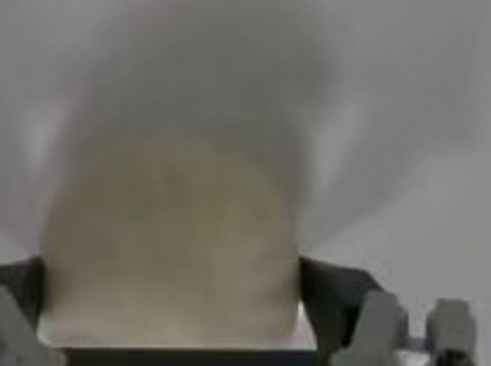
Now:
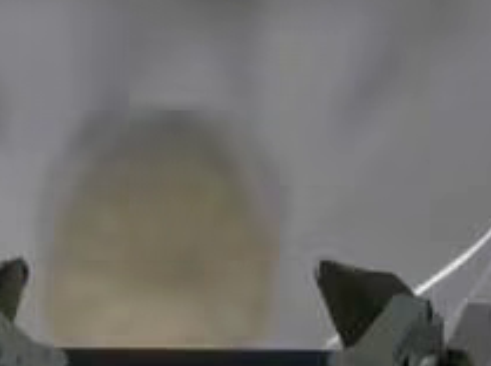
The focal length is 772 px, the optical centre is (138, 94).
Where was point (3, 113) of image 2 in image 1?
out of view
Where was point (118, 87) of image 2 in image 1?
out of view
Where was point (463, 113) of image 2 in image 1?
out of view
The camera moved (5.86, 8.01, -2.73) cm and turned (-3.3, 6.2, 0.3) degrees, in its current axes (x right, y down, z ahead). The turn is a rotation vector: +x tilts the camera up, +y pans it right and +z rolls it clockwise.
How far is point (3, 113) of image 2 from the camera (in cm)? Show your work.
Match in image 1: out of view, so can't triangulate
Depth by eye ≈ 28.2 cm
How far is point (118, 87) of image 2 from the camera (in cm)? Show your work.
Match in image 1: out of view, so can't triangulate
Depth by eye ≈ 28.6 cm
